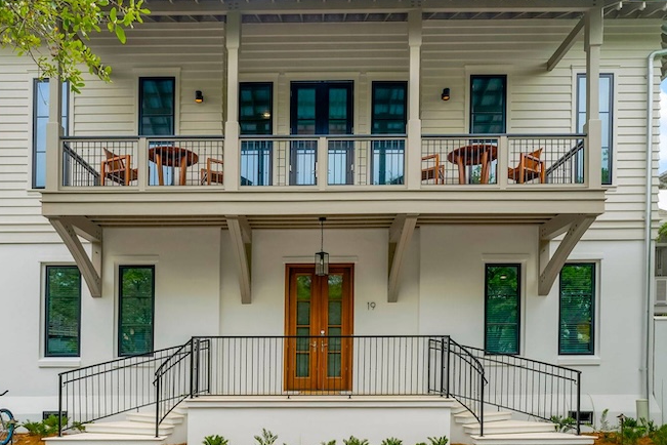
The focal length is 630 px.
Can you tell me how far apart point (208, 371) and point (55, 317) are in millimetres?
3084

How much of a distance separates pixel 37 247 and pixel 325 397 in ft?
19.5

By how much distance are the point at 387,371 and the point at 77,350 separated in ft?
18.3

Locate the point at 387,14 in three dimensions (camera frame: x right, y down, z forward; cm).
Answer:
(91, -352, 1078)

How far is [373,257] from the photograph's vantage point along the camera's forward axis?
1136 cm

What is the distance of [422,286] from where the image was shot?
37.1 feet

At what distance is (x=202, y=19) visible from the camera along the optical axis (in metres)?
11.2

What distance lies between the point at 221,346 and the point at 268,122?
4104mm

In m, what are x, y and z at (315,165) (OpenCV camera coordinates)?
(-0.31, -0.92, 10.18)

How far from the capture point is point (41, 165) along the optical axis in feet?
36.9

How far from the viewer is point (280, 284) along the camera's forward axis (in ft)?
36.9

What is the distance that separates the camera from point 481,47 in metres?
11.7

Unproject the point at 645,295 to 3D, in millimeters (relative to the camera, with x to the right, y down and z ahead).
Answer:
(5508, 1296, 11666)

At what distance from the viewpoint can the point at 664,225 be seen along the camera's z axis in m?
11.8

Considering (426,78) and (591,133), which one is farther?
(426,78)

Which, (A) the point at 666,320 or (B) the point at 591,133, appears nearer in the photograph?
(B) the point at 591,133

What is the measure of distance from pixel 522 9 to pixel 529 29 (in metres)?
1.70

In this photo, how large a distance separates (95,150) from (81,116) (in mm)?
952

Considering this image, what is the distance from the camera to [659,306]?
15.2m

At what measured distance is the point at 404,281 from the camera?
11.4 metres

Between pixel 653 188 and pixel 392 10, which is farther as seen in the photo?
pixel 653 188
